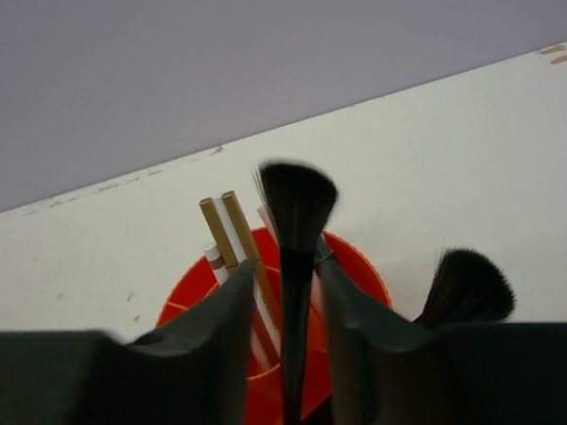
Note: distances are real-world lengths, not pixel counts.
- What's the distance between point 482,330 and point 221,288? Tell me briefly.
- Somewhere around 0.087 m.
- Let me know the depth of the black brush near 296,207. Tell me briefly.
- I'd estimate 0.125 m.
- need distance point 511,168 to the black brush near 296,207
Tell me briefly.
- About 0.295 m apart.
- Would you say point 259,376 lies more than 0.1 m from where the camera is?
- yep
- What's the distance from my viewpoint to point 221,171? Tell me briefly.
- Around 0.443 m.
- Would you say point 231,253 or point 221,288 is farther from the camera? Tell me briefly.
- Probably point 231,253.
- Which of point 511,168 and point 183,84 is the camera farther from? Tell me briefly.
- Point 183,84, I'd say.
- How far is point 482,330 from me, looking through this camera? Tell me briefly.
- Depth: 0.037 m.
